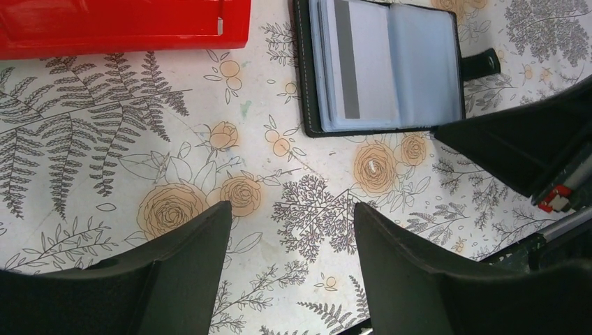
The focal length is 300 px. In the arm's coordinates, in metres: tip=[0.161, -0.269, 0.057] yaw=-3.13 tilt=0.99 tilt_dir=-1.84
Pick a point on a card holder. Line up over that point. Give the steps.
Card holder: at (479, 65)
Going straight down, the gripper lands at: (262, 203)
Gap right in the picture ≈ 0.181 m
Gap up in the picture ≈ 0.114 m
Picture right, in the arm's axes = (cos(yaw), sin(yaw)) = (cos(-3.13), sin(-3.13)) = (-1.000, -0.012)
Picture up, in the arm's axes = (-sin(yaw), cos(yaw)) = (0.012, -1.000)
Move = gap right × picture right + gap up × picture up = 0.181 × (-1.000, -0.012) + 0.114 × (0.012, -1.000) = (-0.180, -0.116) m
Goal = tip + move = (0.161, -0.269) + (-0.180, -0.116) = (-0.019, -0.385) m
Length of the move = √((-0.180)² + (-0.116)²) = 0.214 m
Already lined up (within 0.02 m)? 0.214 ≥ 0.02, so no
